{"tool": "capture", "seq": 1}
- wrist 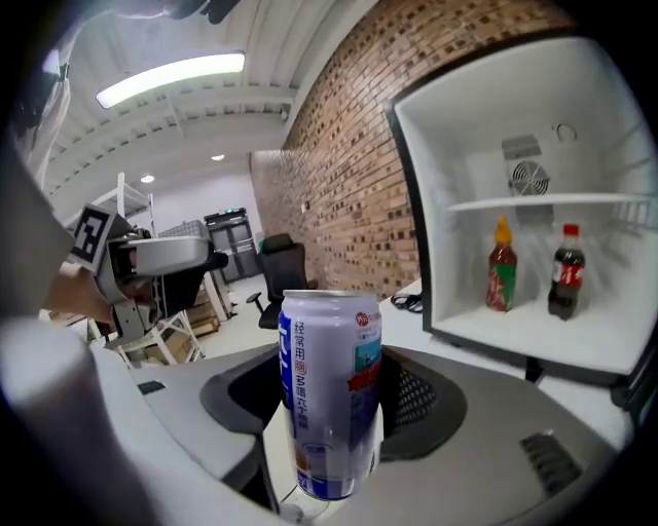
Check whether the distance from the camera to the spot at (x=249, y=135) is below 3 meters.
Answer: Yep
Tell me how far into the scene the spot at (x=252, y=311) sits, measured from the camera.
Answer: 2.52 meters
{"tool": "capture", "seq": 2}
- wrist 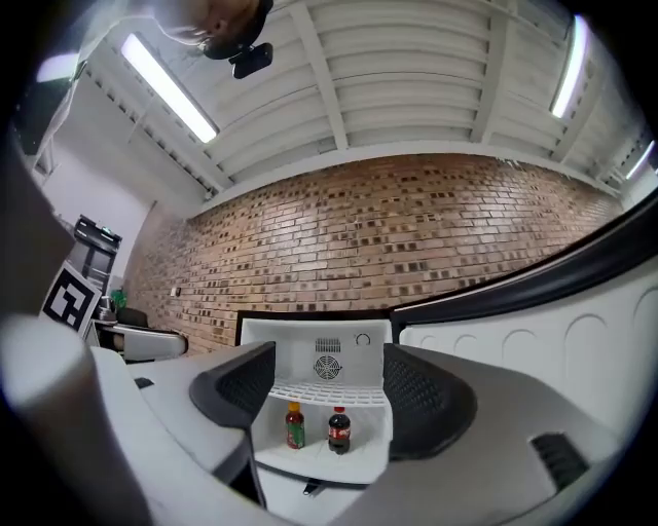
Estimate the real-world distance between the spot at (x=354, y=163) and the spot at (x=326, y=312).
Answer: 1.34 meters
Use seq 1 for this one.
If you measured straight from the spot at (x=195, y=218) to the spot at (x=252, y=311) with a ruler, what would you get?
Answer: 4.40 meters
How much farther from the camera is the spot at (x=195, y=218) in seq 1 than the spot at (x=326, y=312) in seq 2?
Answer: 3.83 meters
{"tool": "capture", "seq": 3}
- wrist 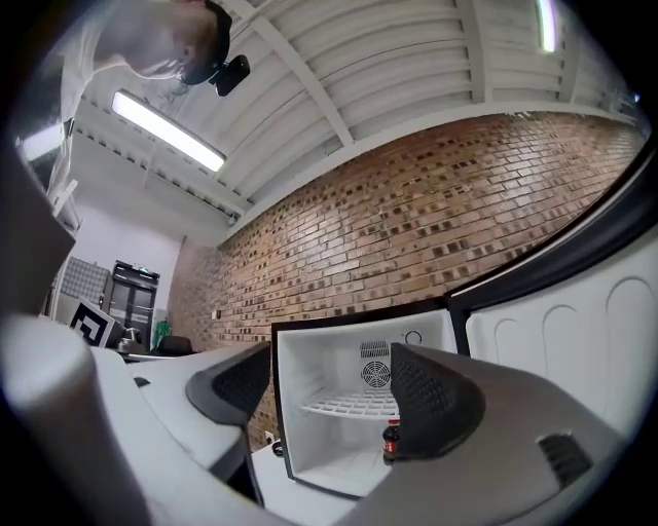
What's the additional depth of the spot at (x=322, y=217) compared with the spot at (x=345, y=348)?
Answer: 0.64 meters
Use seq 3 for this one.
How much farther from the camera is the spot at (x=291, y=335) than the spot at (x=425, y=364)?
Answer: 0.30 meters
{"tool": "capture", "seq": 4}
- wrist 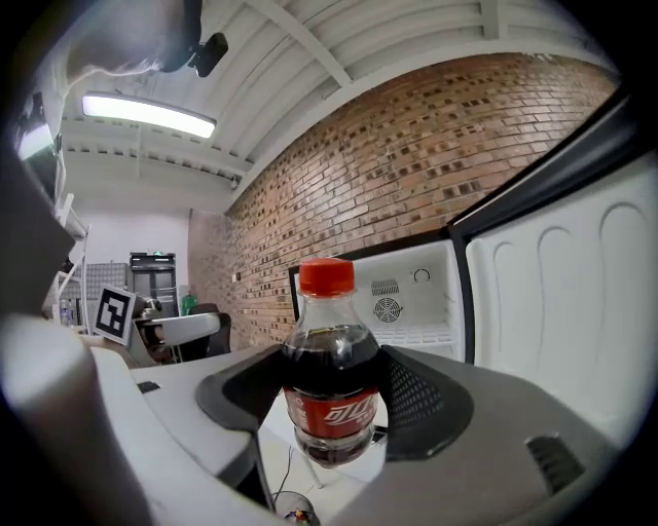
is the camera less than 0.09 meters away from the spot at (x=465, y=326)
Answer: Nope
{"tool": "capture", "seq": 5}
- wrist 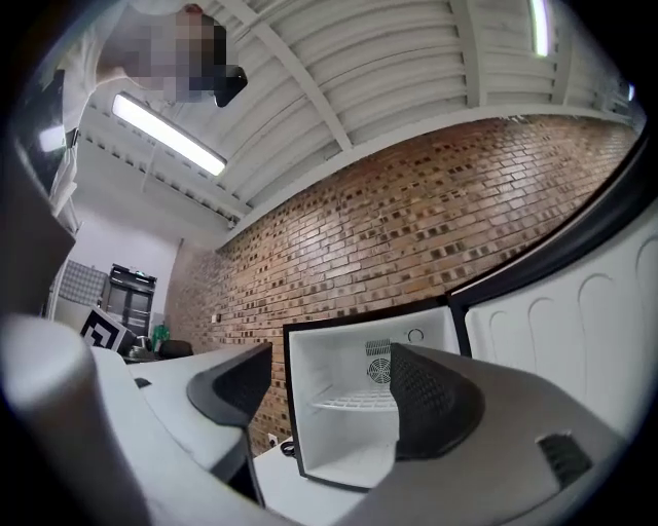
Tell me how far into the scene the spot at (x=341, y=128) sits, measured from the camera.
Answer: 1.16 meters
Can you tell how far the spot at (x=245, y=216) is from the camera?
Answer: 1.91 meters
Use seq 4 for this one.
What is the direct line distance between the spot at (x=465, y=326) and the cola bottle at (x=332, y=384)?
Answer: 0.26 meters
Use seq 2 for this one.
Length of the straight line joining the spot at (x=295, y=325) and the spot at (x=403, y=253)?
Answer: 0.71 meters
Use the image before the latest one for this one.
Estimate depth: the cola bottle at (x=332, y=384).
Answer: 0.08 meters
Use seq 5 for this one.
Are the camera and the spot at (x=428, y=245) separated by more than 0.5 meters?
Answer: Yep
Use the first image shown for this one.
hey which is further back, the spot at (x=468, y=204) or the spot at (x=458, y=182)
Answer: The spot at (x=458, y=182)
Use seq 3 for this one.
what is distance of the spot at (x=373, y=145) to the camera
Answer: 1.11 meters
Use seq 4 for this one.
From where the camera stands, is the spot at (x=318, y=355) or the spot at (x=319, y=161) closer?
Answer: The spot at (x=318, y=355)
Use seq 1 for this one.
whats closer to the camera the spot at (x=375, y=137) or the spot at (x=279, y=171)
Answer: The spot at (x=375, y=137)
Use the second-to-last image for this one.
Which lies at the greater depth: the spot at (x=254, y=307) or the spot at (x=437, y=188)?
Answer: The spot at (x=254, y=307)
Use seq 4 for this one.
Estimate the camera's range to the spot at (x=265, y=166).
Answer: 1.44 meters
